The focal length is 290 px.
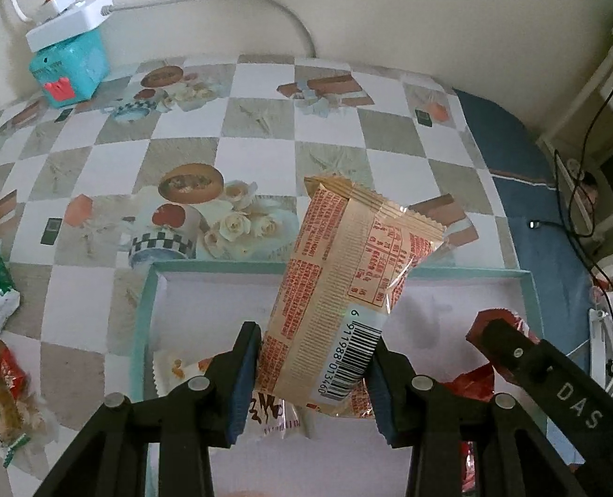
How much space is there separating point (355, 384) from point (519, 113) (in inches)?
20.89

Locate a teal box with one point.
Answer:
(69, 66)

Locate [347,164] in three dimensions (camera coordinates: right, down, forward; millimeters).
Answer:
(35, -70, 233)

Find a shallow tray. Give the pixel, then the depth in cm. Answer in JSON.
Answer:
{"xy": [146, 309], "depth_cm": 14.2}

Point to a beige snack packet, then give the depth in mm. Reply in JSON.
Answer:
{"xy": [336, 281], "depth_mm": 96}

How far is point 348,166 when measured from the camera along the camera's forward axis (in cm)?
23.2

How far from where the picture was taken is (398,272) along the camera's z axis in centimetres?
9.3

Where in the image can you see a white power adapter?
(67, 19)

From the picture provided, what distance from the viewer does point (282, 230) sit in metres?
0.199

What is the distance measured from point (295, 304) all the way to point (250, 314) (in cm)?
7.8

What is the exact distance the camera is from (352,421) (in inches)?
5.96

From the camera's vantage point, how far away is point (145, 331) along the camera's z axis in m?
0.138

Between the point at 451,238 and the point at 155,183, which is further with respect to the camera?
the point at 451,238

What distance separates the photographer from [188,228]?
189mm

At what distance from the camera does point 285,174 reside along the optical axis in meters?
0.219

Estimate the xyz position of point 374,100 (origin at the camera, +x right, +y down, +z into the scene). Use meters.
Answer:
(0.074, -0.162, 0.278)

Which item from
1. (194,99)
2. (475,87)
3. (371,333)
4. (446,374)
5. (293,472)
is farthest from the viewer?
(475,87)

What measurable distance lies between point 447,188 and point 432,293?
0.107 m

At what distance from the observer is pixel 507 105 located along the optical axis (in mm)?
354

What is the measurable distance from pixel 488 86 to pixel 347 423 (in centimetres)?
47.7

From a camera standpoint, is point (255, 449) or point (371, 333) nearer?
point (371, 333)
